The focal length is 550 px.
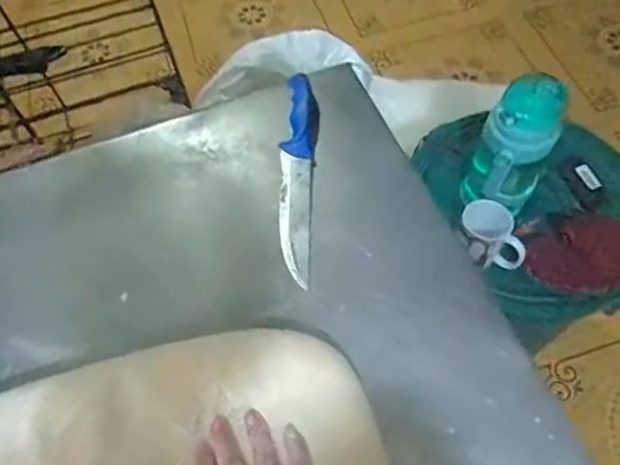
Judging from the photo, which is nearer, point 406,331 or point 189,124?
point 406,331

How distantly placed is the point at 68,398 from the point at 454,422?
379mm

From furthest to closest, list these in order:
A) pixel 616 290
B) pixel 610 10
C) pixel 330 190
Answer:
pixel 610 10 → pixel 616 290 → pixel 330 190

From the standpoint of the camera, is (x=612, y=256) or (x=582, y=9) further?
(x=582, y=9)

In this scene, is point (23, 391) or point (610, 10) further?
point (610, 10)

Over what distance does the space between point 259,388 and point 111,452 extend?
0.471ft

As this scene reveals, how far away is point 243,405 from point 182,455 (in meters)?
0.07

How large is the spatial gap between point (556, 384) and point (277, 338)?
1035 mm

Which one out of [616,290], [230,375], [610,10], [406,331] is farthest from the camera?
[610,10]

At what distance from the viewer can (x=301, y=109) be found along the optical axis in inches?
29.33

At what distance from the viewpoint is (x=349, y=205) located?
0.69 meters

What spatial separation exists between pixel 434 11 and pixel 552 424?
163.3 centimetres

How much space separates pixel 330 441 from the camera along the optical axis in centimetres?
49.7

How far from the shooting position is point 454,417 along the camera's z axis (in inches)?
21.84

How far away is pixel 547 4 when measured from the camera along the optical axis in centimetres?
198.6

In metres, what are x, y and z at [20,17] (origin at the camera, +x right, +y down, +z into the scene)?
(-0.710, -0.527, 1.347)

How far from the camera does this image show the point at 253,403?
513 millimetres

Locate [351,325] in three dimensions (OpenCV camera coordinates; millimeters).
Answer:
(47, 105, 619)

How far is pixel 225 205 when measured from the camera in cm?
69.2

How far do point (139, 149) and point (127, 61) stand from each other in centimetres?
123.5

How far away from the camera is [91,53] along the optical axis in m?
1.75

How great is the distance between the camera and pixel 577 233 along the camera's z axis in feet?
3.27

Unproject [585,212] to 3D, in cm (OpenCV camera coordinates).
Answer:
(50.0, -3.6, 100.1)
